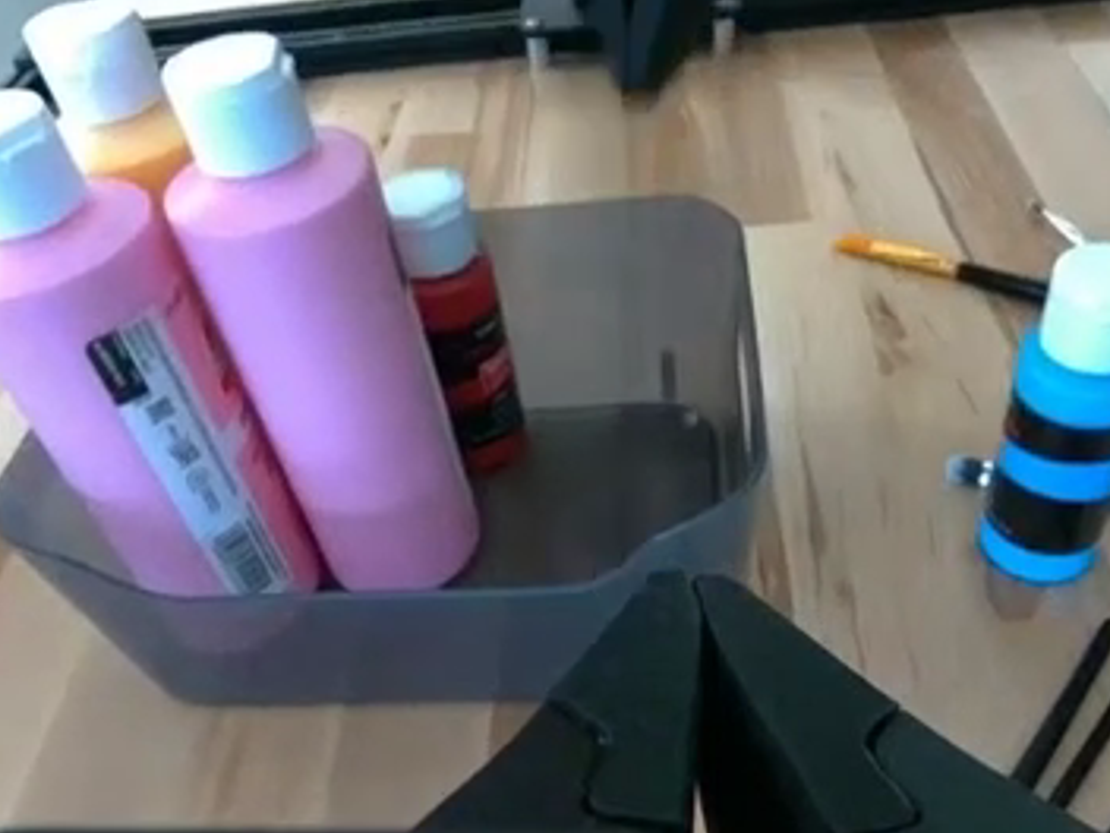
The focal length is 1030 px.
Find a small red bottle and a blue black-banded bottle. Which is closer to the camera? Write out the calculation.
Small red bottle: pixel (446, 263), depth ≈ 29.8 cm
Blue black-banded bottle: pixel (1089, 370), depth ≈ 24.7 cm
Compare the depths: 24.7 < 29.8
Closer: blue black-banded bottle
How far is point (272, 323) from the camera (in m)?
0.238
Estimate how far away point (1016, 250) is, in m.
0.414
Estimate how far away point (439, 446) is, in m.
0.288
